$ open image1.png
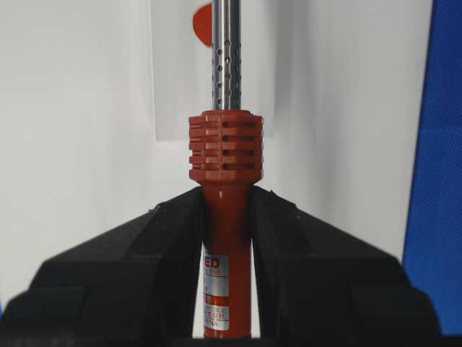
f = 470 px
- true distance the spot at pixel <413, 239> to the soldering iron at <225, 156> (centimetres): 17.7
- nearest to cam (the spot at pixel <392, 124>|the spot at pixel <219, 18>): spot at pixel <219, 18>
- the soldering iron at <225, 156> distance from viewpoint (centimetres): 14.8
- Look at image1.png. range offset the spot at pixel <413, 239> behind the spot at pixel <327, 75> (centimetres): 4.0
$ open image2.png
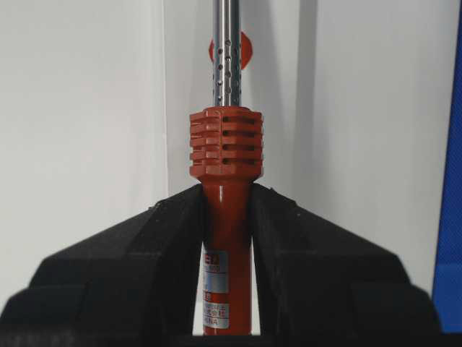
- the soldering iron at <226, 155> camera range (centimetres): 14.9
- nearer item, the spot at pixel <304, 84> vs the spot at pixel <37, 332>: spot at pixel <37, 332>
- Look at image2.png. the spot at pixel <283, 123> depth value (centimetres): 21.4
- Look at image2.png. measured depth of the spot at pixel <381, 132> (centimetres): 22.7
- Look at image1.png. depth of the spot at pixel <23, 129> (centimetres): 22.0
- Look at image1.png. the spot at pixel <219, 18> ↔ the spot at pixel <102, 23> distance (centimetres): 8.3
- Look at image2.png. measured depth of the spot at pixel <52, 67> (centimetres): 19.9
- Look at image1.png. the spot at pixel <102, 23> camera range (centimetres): 21.3
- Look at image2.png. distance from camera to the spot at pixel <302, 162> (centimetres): 22.4
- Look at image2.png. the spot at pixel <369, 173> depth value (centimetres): 23.1
